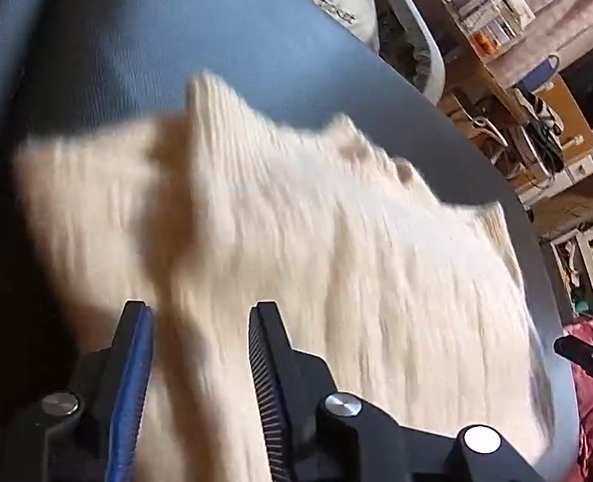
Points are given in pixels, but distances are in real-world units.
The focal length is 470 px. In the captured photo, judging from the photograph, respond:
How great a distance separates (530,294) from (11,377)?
70.8cm

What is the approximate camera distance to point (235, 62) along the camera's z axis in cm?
30.9

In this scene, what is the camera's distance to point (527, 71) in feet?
5.860

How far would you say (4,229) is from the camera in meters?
0.151

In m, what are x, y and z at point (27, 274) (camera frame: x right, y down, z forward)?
(-0.099, 0.015, 0.153)

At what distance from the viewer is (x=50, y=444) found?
6.8 cm

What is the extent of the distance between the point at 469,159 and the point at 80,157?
0.625m

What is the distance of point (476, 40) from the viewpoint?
149.6cm

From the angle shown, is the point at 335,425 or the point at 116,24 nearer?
the point at 335,425

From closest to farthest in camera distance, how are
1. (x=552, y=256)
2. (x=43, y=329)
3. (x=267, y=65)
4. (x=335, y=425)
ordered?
(x=335, y=425) → (x=43, y=329) → (x=267, y=65) → (x=552, y=256)

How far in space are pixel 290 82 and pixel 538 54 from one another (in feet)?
6.141

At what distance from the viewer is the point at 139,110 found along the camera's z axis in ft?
0.736

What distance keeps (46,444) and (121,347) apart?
35mm

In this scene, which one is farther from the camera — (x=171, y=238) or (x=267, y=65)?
(x=267, y=65)

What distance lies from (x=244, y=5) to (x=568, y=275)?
9.852ft

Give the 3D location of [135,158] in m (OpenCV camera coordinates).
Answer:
(-0.068, -0.035, 0.186)

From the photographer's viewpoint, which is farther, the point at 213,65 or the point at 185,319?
the point at 213,65

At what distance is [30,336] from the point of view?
0.145 m

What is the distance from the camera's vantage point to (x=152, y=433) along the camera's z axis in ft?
0.460

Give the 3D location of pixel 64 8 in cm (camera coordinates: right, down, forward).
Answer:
(-12.4, -12.7, 20.9)

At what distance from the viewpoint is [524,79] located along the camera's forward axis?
198.5 centimetres

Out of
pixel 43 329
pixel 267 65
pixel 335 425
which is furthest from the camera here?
pixel 267 65
